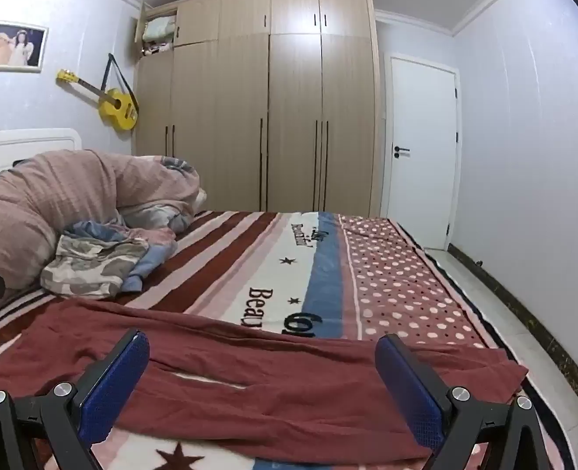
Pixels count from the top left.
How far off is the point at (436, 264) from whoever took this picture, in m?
0.78 m

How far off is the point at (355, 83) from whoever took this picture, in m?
1.83 m

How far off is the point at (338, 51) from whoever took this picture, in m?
1.77 m

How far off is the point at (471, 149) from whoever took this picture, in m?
2.13 m

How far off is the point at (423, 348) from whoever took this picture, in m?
0.35 m

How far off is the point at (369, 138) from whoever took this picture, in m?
1.95 m

